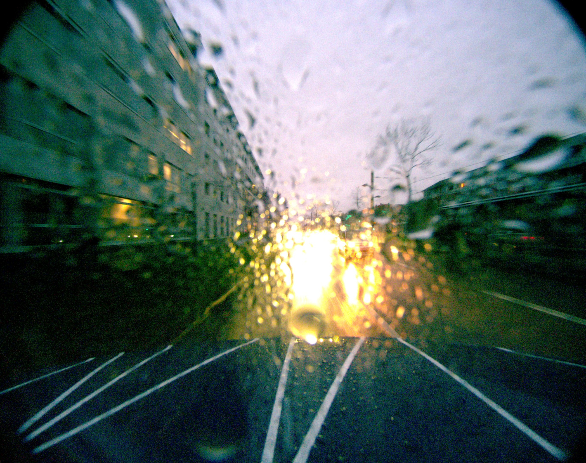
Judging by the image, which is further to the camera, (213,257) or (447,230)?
(447,230)

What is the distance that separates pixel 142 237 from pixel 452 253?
61.2ft

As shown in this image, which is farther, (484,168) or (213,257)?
(484,168)

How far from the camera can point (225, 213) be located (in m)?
30.4

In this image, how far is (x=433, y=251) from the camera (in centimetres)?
1243

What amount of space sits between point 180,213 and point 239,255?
14005mm

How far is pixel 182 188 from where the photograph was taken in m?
18.3

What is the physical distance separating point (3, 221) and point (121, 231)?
201 inches

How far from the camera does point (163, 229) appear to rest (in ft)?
50.4

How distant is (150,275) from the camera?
5840 millimetres

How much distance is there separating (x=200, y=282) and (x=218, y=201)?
23.3 meters

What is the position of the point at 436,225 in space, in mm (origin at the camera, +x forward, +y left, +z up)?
(11550, -7971, 448)

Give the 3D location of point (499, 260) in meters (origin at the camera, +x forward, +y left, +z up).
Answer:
(8.51, -8.50, -1.10)

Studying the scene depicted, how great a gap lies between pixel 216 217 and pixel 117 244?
15.6m

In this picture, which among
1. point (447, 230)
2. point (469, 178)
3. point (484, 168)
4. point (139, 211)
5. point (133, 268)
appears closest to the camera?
point (133, 268)

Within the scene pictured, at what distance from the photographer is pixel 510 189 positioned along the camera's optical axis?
40424mm

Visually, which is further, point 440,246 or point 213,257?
point 440,246

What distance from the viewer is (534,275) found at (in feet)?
20.7

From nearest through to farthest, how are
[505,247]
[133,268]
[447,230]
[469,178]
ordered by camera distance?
[133,268] < [447,230] < [505,247] < [469,178]

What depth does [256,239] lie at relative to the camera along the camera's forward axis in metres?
25.1

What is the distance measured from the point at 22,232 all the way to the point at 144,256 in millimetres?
3728

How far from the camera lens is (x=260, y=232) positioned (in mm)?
65184

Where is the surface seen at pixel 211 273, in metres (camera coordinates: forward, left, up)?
(6.90, 2.77, -1.32)
